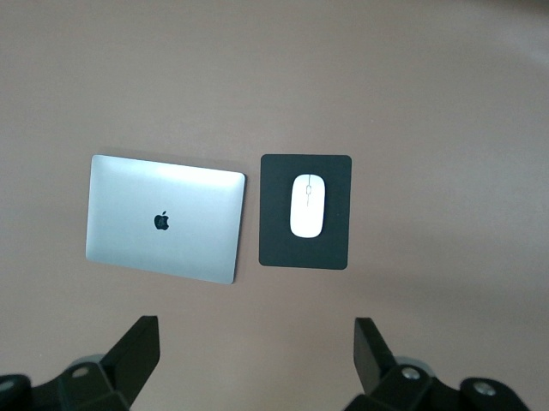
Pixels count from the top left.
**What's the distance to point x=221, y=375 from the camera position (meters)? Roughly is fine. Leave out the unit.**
0.66

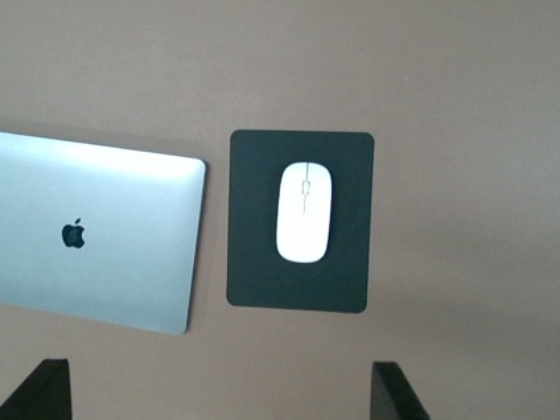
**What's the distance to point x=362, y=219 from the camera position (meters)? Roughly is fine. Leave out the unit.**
0.59

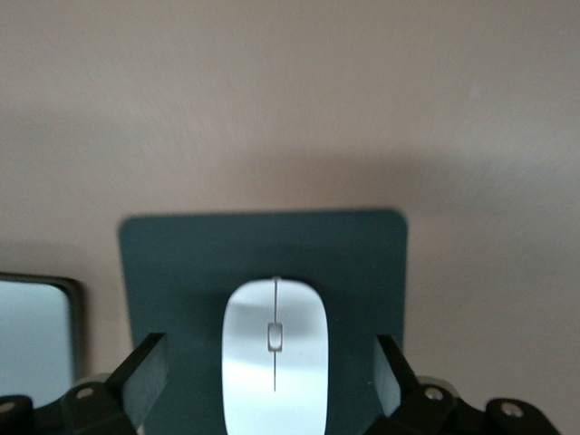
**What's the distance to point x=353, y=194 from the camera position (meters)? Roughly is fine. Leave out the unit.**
0.20

